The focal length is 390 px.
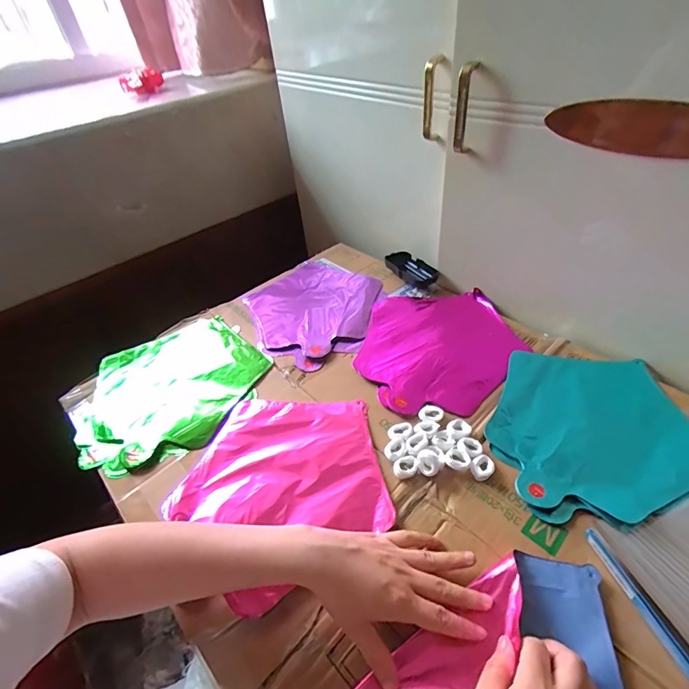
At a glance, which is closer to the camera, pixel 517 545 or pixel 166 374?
pixel 517 545

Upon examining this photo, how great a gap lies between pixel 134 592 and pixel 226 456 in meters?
0.170

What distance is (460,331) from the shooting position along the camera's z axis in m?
0.612

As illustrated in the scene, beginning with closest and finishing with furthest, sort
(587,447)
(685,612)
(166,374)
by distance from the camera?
1. (685,612)
2. (587,447)
3. (166,374)

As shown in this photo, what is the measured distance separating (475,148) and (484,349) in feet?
0.918

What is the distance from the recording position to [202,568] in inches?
12.40

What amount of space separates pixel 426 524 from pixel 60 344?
1100mm

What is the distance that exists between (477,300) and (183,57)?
119.4 centimetres

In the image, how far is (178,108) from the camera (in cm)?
85.4

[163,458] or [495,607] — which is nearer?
[495,607]

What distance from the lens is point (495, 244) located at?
616mm

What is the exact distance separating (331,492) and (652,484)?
1.085 feet

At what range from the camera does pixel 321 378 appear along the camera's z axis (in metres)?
0.555

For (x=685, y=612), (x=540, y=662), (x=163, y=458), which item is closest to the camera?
(x=540, y=662)

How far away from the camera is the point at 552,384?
511 mm

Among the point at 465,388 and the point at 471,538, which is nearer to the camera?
the point at 471,538

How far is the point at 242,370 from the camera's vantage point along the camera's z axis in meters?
0.573

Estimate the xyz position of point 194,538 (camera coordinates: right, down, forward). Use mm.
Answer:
(-125, 162, 326)

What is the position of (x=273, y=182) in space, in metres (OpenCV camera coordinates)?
(-0.193, -0.440, 1.063)

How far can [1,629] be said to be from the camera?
0.243m

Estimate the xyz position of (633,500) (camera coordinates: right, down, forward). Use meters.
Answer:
(0.287, 0.155, 0.389)

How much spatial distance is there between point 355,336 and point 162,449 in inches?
12.24

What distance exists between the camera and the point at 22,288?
1.046 meters
